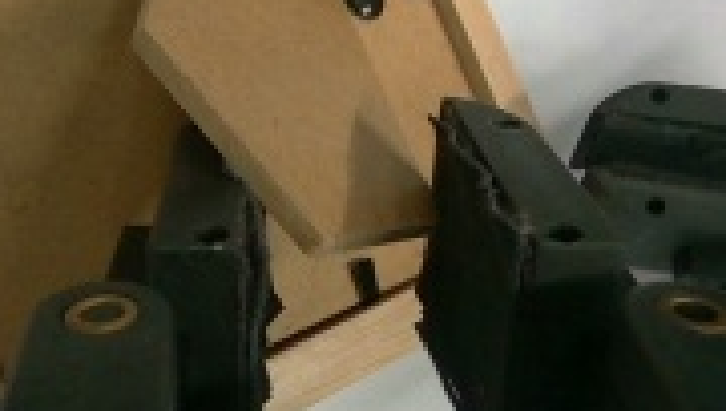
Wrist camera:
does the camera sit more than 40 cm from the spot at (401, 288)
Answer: no
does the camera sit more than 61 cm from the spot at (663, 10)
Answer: no
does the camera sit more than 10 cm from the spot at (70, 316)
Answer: no
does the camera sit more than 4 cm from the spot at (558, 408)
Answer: yes
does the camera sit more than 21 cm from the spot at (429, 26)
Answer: no
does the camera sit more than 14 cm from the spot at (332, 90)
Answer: no
